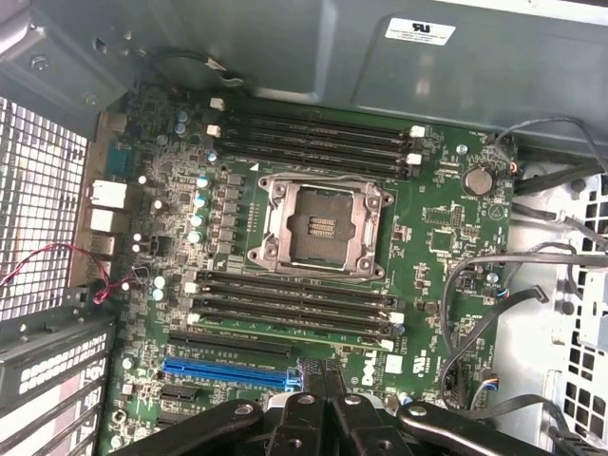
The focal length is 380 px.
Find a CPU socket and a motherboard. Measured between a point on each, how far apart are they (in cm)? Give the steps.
CPU socket: pixel (321, 228), depth ≈ 28.2 cm
Motherboard: pixel (433, 237), depth ≈ 28.5 cm
Offset across the image ≈ 8.6 cm
Depth offset = 28.5 - 28.2 = 0.3 cm
Total distance = sqrt(offset across the image^2 + depth offset^2) = sqrt(8.6^2 + 0.3^2) = 8.6 cm
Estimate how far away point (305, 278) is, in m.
0.282
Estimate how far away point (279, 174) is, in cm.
28.4
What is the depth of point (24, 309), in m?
0.210
